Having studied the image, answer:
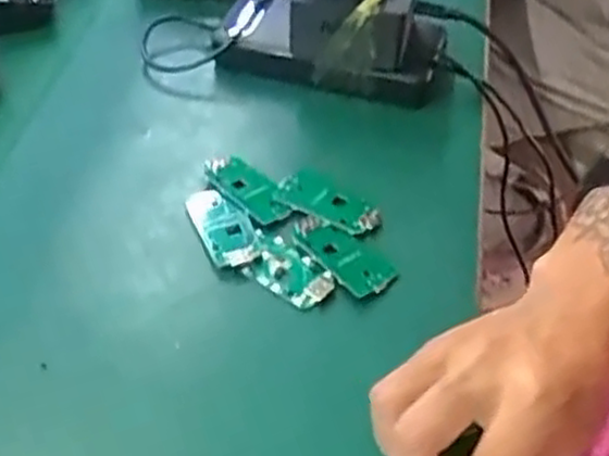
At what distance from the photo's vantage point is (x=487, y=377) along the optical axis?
33.3 centimetres

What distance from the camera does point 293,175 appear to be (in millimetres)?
496

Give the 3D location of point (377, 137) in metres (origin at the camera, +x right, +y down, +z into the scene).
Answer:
(0.048, -0.059, 0.529)

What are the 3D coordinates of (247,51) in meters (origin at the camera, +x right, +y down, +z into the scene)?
(-0.040, -0.123, 0.562)

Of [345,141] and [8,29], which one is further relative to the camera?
[8,29]

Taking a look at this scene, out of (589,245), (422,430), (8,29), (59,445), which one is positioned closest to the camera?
(422,430)

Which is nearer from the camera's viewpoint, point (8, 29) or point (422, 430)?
point (422, 430)

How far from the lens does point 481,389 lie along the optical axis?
33.1cm

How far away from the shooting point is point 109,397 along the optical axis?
45.8cm

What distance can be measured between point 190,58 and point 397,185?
0.597 feet

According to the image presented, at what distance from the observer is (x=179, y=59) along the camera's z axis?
1.898 feet

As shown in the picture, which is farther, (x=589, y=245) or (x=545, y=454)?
(x=589, y=245)

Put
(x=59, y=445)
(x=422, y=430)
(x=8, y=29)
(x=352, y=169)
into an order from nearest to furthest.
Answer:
(x=422, y=430), (x=59, y=445), (x=352, y=169), (x=8, y=29)

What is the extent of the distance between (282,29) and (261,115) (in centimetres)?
5.9

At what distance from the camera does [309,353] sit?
0.481m

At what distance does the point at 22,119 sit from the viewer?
570mm

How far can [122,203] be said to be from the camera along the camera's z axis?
0.494m

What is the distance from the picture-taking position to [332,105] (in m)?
0.556

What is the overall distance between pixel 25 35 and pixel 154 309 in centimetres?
27.2

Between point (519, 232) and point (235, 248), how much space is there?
23.8 centimetres

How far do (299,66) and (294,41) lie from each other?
0.020 meters

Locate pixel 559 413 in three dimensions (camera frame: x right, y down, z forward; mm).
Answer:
(103, 75, 325)
